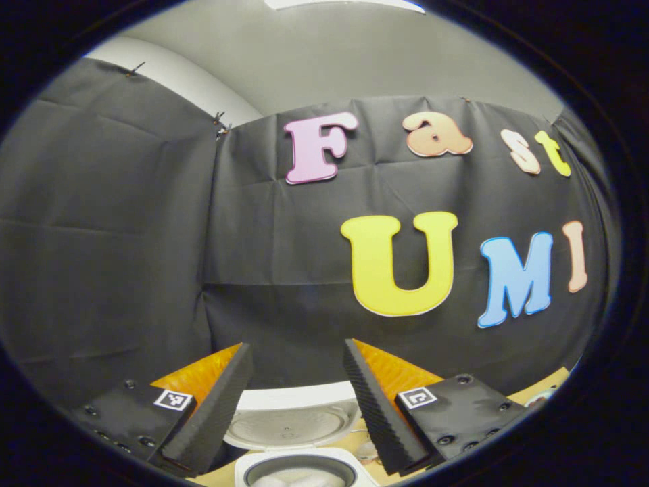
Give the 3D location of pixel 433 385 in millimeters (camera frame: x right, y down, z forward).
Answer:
(55, 76, 72)

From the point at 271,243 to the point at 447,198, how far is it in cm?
64.2

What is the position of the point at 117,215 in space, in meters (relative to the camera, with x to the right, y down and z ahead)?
(-0.621, -0.103, 0.425)

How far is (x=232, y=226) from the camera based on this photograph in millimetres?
780

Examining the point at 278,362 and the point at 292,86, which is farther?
the point at 292,86

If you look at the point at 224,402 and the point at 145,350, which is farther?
the point at 145,350

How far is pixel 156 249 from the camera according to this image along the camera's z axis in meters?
0.562

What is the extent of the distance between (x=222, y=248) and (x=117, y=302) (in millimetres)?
462

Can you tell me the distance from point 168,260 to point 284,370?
613 millimetres

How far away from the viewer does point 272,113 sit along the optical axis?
2193 millimetres

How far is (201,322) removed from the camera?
675 millimetres

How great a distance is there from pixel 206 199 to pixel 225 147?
0.348 meters

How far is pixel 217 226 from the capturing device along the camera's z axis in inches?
30.80

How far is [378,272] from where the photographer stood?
2.131ft

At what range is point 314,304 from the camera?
67.1 centimetres

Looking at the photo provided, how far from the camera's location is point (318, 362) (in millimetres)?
629

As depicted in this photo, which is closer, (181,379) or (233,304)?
(181,379)

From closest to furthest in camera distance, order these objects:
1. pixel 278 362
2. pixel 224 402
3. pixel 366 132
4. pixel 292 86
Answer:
1. pixel 224 402
2. pixel 278 362
3. pixel 366 132
4. pixel 292 86

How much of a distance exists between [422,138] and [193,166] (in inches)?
37.53

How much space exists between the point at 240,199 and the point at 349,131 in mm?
559

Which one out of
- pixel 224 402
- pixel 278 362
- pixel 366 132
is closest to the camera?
pixel 224 402

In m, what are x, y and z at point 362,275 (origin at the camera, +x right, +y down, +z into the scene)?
(0.119, 0.113, 0.660)

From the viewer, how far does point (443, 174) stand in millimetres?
649
